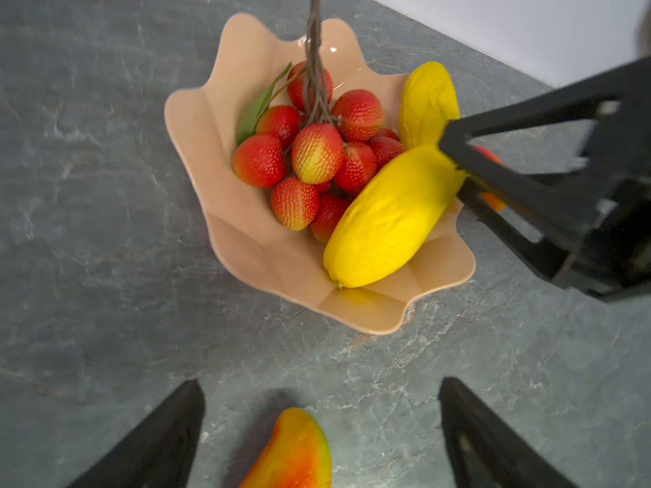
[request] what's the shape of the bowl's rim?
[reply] wavy and scalloped, like a flower
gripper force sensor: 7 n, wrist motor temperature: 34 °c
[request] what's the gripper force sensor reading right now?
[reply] 7 n
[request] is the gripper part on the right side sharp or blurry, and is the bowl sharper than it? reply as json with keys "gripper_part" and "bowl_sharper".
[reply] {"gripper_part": "blurry", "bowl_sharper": true}
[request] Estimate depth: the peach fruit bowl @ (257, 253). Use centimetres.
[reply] 18.2
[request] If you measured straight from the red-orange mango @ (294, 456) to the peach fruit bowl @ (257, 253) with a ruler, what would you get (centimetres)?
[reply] 11.4
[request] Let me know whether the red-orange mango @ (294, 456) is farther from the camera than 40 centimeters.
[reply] nope
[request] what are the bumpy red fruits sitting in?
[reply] the bumpy red fruits are in a peach-coloured bowl.
